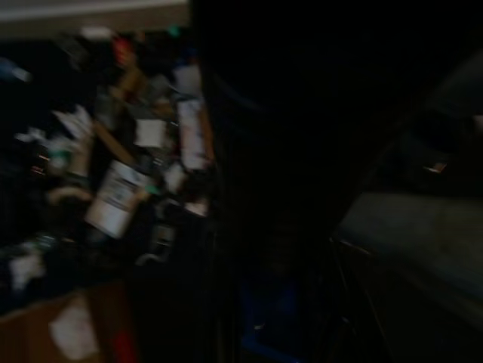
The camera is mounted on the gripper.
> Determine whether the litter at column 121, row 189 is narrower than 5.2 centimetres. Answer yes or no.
No
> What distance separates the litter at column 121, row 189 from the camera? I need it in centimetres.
70.5
